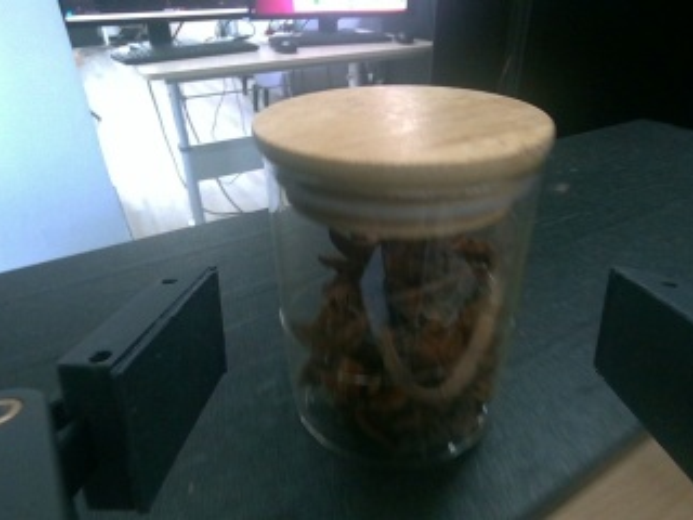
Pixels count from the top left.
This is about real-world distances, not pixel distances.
Pixel 157,165 from pixel 484,304, distance?
2.57 metres.
If I'm looking through this camera, how far away is pixel 555,42?
1.32 metres.
For this image, is the camera closer to pixel 490,417 or not, when compared with pixel 484,304?
No.
How far off is pixel 37,252 from whoever took this picture?
1.58 metres.
What distance is pixel 53,204 from the camera at?
1.53 metres.
pixel 351,391 or pixel 157,165 nearer to camera
Pixel 351,391.
What's the spatial distance between pixel 351,391 and pixel 555,42?
1.51 metres.
I need the actual distance from pixel 490,417 to pixel 53,204, not the on-screen one.
1.72 metres.
